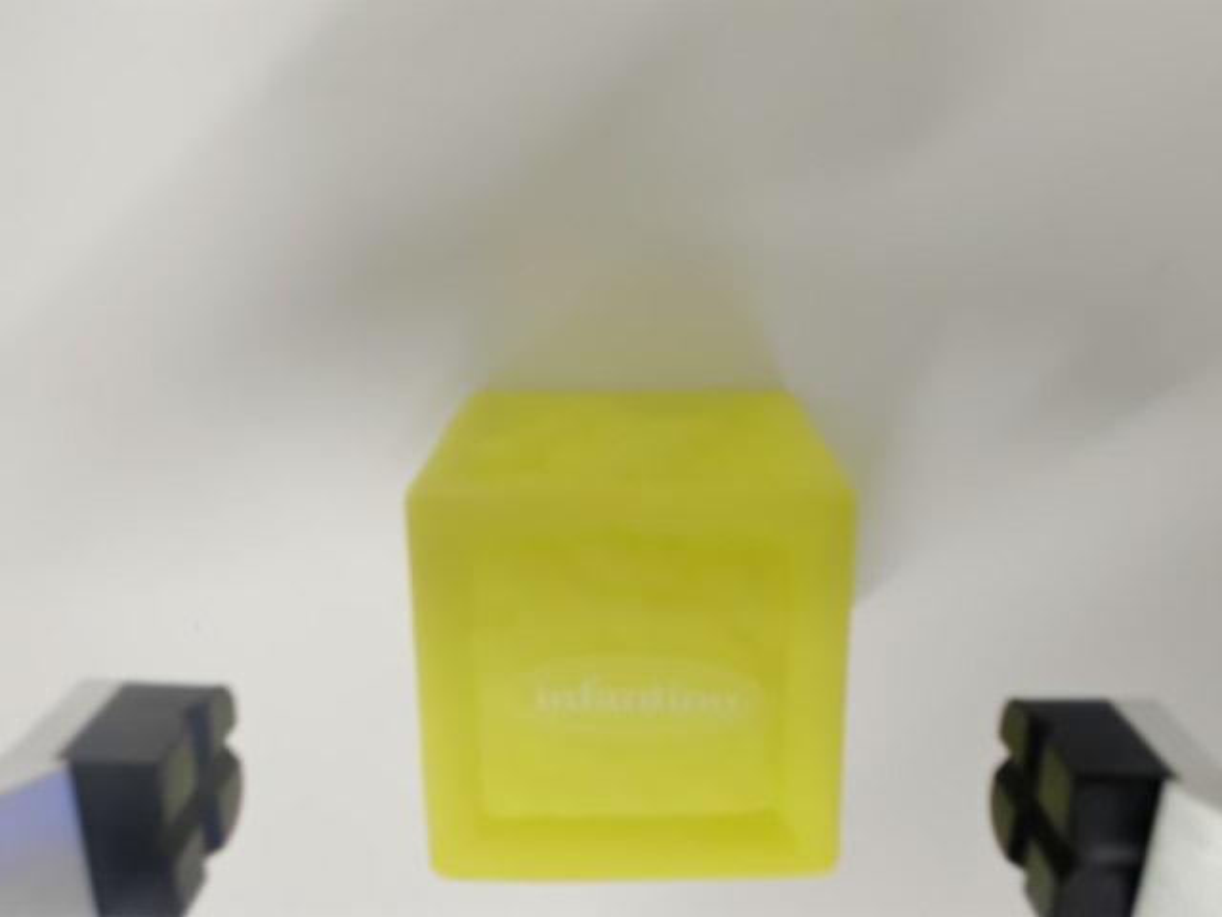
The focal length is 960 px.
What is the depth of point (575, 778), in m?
0.131
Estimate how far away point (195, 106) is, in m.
0.154
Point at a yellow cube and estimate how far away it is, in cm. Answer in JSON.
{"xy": [634, 558], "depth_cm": 12.2}
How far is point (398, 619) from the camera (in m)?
0.179
